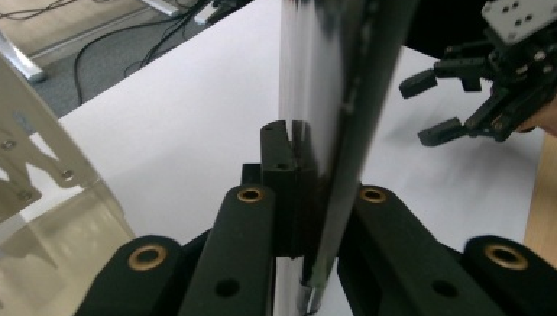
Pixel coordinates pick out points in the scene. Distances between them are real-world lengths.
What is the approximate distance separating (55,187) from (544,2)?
47.5 cm

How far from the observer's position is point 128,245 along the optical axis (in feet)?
0.207

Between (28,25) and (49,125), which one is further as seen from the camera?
(28,25)

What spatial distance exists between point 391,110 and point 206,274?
1.350ft

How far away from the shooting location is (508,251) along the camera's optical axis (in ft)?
0.202

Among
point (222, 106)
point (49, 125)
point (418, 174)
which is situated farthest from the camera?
point (222, 106)

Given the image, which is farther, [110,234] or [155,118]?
[155,118]

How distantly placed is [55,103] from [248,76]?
1.259 metres

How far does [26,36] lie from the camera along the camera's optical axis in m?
1.581

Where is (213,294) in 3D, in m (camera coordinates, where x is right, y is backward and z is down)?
(-0.010, -0.051, 0.022)

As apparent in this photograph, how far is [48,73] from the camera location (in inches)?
56.15

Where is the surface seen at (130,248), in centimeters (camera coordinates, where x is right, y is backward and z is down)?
(-2.9, -6.2, 1.8)

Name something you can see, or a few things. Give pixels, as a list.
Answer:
- magazine [342,87]

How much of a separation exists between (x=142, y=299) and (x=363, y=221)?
0.046 meters

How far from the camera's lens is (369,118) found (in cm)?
4.9

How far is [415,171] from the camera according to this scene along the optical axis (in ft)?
1.193

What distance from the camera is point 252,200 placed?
0.076m

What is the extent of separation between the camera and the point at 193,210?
0.317 meters
